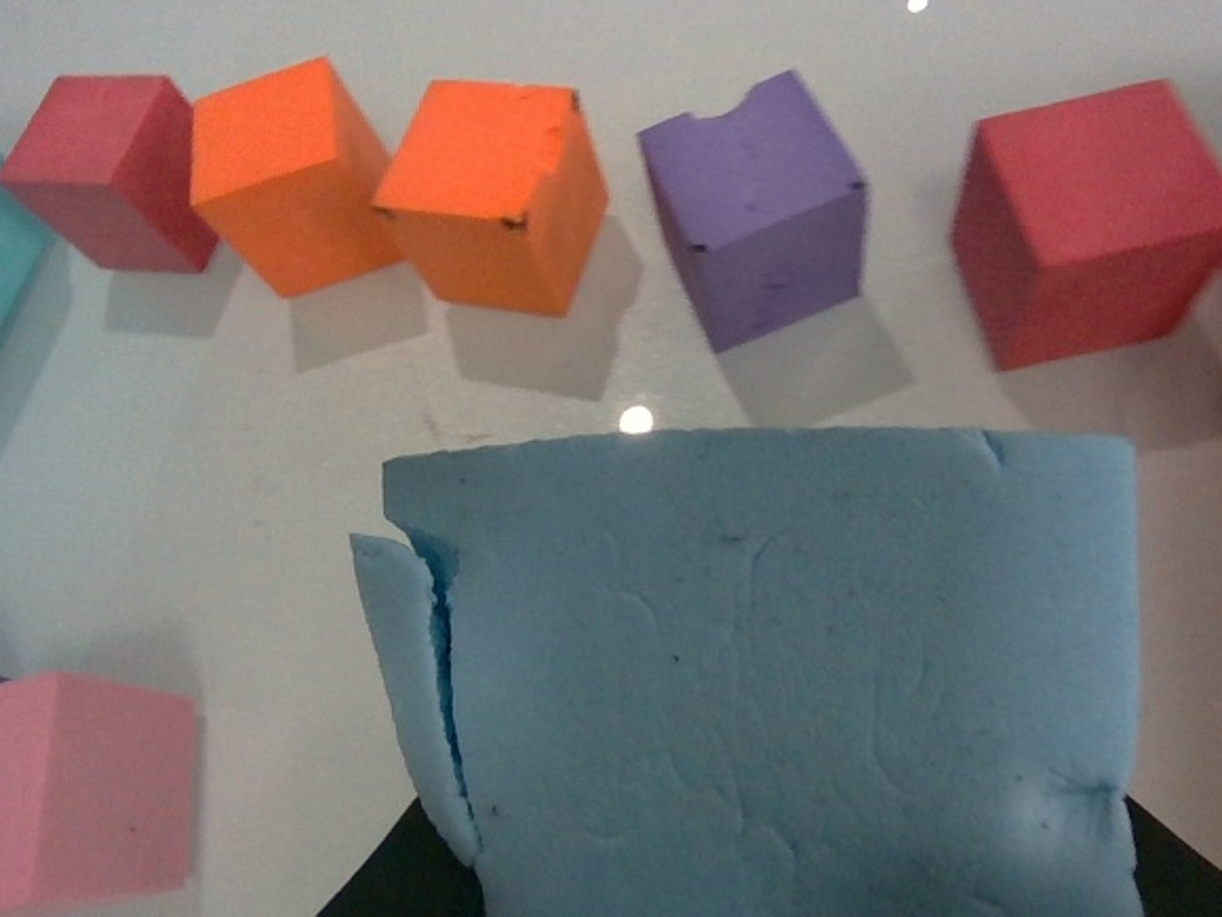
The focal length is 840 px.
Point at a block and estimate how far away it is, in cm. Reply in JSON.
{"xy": [799, 694], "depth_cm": 6.7}
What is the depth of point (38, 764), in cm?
23.4
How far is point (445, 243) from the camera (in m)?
0.310
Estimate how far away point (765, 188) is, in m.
0.269
